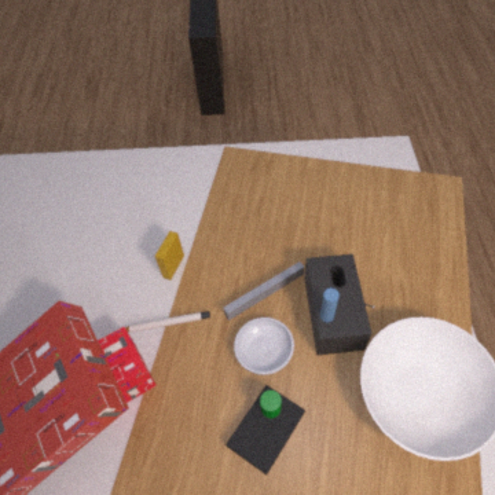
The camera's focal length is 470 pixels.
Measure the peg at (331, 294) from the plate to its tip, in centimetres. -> 5.8 cm
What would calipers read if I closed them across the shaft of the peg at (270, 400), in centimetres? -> 2.5 cm
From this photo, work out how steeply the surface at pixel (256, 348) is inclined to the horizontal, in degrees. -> 1°
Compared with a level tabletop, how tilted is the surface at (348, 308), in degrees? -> 0°
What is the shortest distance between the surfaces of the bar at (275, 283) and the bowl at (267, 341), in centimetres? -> 2.7 cm
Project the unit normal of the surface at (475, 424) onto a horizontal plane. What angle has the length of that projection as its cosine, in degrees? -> 41°
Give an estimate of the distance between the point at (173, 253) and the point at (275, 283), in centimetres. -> 15.7 cm
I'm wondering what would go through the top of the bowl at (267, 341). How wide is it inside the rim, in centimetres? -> 7.5 cm
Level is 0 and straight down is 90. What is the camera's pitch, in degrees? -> 56°
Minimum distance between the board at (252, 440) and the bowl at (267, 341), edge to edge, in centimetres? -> 1.2 cm
